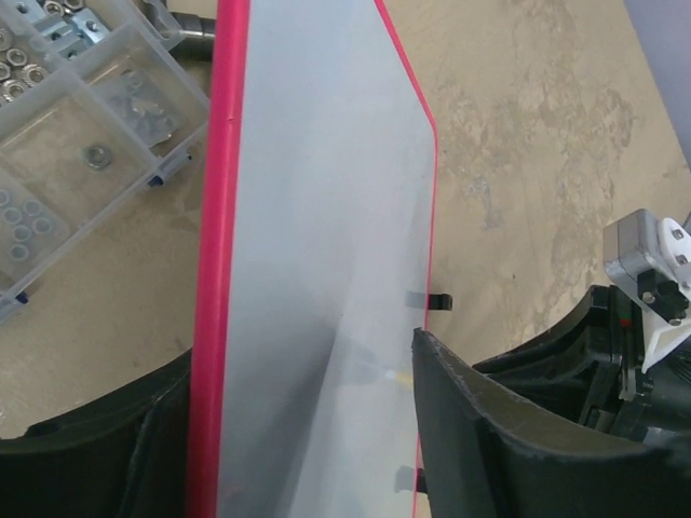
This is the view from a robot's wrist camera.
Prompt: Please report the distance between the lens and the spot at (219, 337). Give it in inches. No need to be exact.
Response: 4

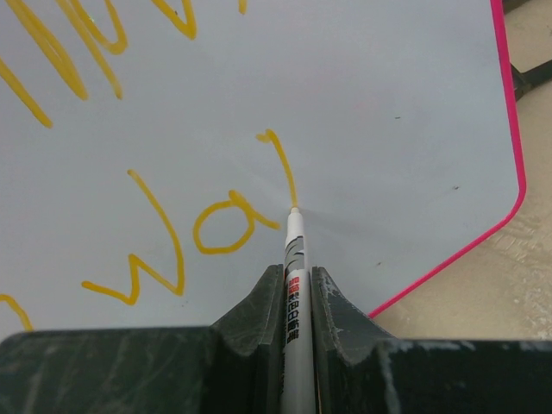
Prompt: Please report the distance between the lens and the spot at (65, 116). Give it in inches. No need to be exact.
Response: 6

